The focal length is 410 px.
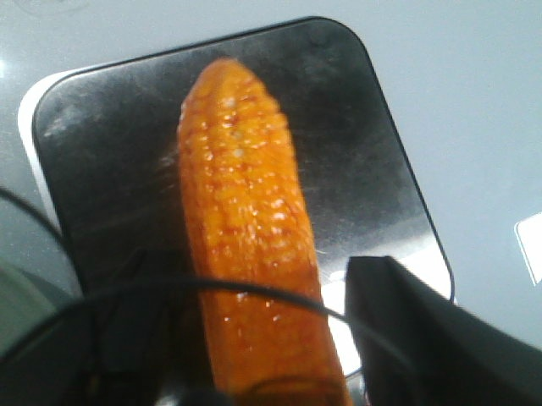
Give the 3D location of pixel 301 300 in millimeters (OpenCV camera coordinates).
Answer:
(8, 30, 108)

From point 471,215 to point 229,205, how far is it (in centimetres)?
16.9

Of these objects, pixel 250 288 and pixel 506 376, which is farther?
pixel 250 288

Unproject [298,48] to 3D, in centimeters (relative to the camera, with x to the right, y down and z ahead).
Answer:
(1.1, -5.7, 17.6)

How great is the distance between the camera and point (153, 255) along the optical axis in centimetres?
10.5

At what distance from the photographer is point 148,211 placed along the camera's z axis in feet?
0.493

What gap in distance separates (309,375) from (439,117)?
7.06 inches

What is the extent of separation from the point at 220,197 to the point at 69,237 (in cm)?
6.3

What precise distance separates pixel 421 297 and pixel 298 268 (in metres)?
0.035

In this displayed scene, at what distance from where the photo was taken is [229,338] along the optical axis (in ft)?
0.340

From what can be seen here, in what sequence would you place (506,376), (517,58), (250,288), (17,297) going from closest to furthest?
(506,376)
(250,288)
(17,297)
(517,58)

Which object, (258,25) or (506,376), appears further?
(258,25)

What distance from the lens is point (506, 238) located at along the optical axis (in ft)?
0.769

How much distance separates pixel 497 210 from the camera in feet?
0.774

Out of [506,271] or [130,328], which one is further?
[506,271]

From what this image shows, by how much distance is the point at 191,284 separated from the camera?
10.9 cm

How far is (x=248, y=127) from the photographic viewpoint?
0.409 ft

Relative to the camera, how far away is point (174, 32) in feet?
0.659

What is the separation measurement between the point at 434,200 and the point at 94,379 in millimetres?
196

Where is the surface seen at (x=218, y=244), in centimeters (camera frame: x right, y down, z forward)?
(-1.4, 1.6, 11.2)

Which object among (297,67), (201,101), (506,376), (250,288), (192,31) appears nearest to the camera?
(506,376)

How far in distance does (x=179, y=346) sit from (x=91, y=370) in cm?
7.3

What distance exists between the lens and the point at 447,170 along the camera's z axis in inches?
9.12
